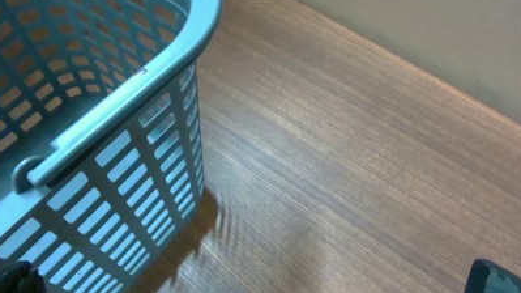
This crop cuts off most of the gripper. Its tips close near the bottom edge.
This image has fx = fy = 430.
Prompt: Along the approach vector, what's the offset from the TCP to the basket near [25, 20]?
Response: approximately 375 mm

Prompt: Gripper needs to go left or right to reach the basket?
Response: left

